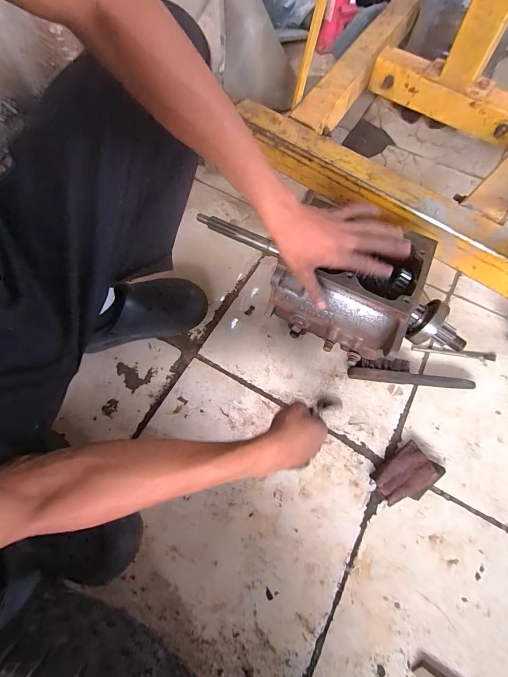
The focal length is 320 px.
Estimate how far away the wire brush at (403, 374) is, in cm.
60.4
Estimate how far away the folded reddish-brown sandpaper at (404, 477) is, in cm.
53.9
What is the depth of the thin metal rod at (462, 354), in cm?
64.0
